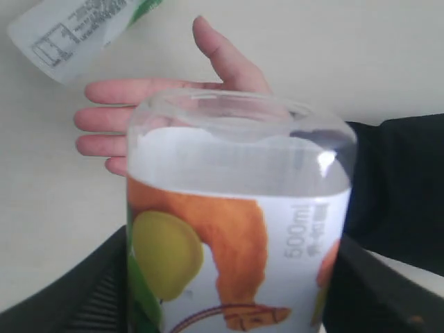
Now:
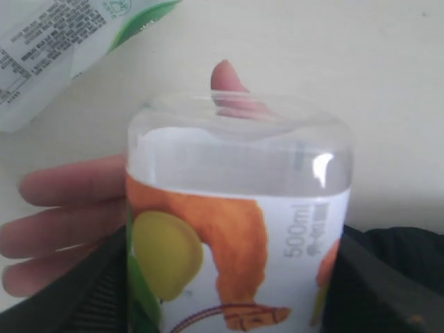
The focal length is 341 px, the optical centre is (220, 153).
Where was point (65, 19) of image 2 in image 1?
[101, 3]
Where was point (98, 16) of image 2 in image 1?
[122, 0]
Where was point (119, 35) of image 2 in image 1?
[135, 14]
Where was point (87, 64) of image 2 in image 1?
[114, 35]
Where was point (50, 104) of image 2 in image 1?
[86, 71]
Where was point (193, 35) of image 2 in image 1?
[184, 16]
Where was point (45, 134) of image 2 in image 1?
[83, 92]
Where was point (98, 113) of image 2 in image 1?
[120, 75]
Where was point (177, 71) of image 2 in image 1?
[175, 42]
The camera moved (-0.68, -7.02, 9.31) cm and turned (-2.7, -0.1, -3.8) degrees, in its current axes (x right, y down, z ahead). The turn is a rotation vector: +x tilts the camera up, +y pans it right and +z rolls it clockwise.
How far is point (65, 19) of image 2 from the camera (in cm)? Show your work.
Match in image 1: (101, 3)
Lens distortion: small
Corrected for the turn = (101, 3) rotated by (2.7, 0.1, 3.8) degrees = (110, -24)
Disparity in x = 110 - 65 = 45 px
Pixels from centre = 110 - 220 = -110 px
Depth = (focal length * move right - pixels from centre * move ahead) / disparity = (341 * (-0.68) - (-110) * 9.31) / 45 = (-231.88 - (-1024.1)) / 45 = 792.22 / 45 = 17.6 cm
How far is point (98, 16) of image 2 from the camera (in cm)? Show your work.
Match in image 1: (122, 0)
Lens distortion: small
Corrected for the turn = (122, 0) rotated by (2.7, 0.1, 3.8) degrees = (132, -26)
Disparity in y = -26 - 16 = -42 px
Pixels from centre = -26 - 153 = -179 px
Depth = (focal length * move down - pixels from centre * move ahead) / disparity = (341 * (-7.02) - (-179) * 9.31) / (-42) = (-2393.82 - (-1666.49)) / (-42) = -727.33 / (-42) = 17.3 cm
